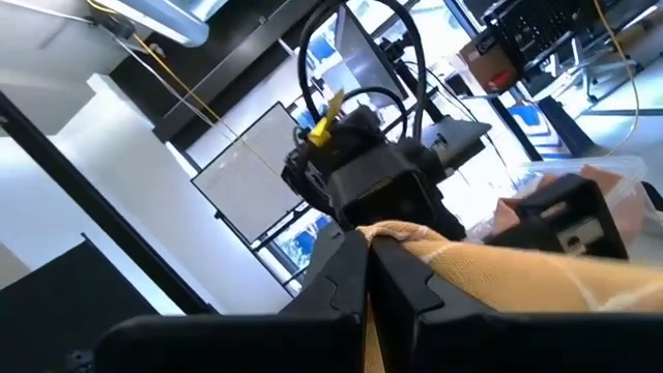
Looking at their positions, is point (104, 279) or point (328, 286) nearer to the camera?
point (328, 286)

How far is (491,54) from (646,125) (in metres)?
1.069

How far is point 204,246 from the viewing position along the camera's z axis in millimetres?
3589

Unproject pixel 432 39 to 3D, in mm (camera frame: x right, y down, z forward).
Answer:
(974, -1506, 3447)

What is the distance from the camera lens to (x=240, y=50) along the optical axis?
3.465m

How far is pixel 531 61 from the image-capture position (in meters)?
1.986

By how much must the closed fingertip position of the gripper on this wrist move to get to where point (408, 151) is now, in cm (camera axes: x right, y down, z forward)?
(3.1, -3.9, 9.0)

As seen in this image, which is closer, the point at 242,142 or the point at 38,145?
the point at 38,145

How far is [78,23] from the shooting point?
110.57 inches

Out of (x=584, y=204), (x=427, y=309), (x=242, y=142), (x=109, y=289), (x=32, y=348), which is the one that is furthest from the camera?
(x=242, y=142)

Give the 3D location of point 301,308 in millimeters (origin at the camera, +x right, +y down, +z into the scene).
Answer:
(-6, 22, 60)

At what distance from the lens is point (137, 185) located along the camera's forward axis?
3.519 metres

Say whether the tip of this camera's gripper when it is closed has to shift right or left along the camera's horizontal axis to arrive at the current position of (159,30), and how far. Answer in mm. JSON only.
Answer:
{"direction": "left", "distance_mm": 1118}

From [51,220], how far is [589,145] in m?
4.271

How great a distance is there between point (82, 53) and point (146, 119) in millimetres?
777

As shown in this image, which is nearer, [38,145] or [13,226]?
[38,145]

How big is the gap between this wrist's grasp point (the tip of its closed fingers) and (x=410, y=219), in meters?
0.084

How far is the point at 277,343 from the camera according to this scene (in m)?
0.035

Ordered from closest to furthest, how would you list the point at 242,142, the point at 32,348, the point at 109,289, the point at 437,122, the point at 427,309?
1. the point at 427,309
2. the point at 437,122
3. the point at 32,348
4. the point at 109,289
5. the point at 242,142

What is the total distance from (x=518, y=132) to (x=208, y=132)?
2.997 m

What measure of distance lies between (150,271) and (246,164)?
8.976 feet

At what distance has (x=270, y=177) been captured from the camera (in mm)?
3354

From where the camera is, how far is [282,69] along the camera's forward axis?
3540 millimetres

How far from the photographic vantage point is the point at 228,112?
11.893 feet

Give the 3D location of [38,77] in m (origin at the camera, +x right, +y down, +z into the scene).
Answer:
(-2.625, -0.954, 2.915)

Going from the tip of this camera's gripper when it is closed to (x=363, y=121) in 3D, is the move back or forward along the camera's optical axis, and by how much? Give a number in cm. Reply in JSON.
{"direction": "forward", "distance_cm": 13.1}

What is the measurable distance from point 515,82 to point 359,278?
2.358 meters
